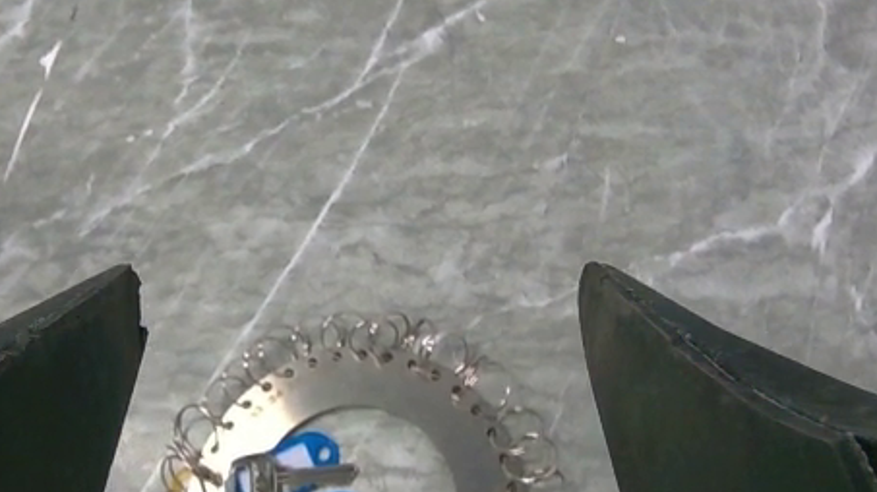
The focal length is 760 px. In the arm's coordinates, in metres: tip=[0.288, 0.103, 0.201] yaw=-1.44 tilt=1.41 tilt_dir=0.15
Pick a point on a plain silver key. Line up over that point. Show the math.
Plain silver key: pixel (260, 481)
Where the gripper would land: (454, 468)
Gap right in the picture: about -0.081 m
Gap up in the picture: about -0.004 m
Picture right, in the arm's axes = (cos(yaw), sin(yaw)) = (cos(-1.44), sin(-1.44)) = (0.130, -0.991)
Picture up, in the arm's axes = (-sin(yaw), cos(yaw)) = (0.991, 0.130)
Move = gap right * picture right + gap up * picture up = -0.081 * (0.130, -0.991) + (-0.004) * (0.991, 0.130) = (-0.014, 0.080) m
Target = tip + move = (0.288, 0.103) + (-0.014, 0.080) = (0.274, 0.183) m
Length of the move = sqrt((-0.014)^2 + 0.080^2) = 0.081 m
Lined up already (within 0.02 m)? 0.081 >= 0.02, so no
